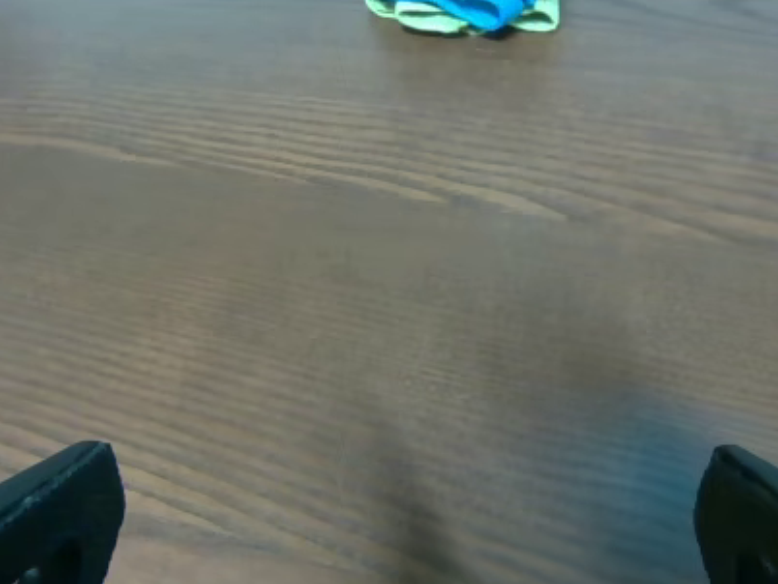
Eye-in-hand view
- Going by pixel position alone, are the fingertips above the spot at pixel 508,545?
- Yes.
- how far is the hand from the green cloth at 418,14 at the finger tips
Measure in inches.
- Estimated at 15.6 inches.
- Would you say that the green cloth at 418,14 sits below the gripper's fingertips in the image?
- No.
